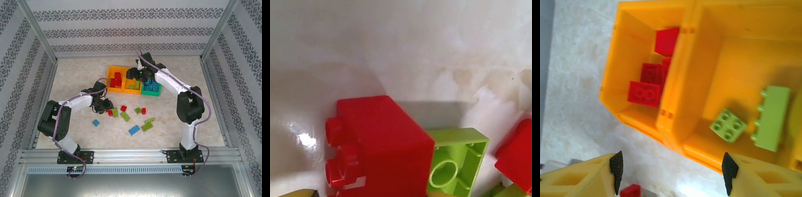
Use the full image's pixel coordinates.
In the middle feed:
Camera distance of the surface at 420,3?
A: 17.9 cm
B: 9.6 cm
B: 9.6 cm
Relative to the camera, is the surface at 271,138 farther off than the surface at 471,32?
A: No
B: Yes
A: No
i need the depth for the surface at 326,95
A: 9.3 cm
B: 6.5 cm
C: 13.2 cm
A: 9.3 cm
In this picture, how far from the camera is the long red studded plastic brick @ 384,162?
A: 7.4 cm
B: 3.8 cm
C: 1.9 cm
A: 7.4 cm
What's the camera's distance to the surface at 320,90?
A: 9.1 cm
B: 17.1 cm
A: 9.1 cm
Need depth of the surface at 395,156 from the camera.
A: 3.4 cm
B: 7.4 cm
B: 7.4 cm
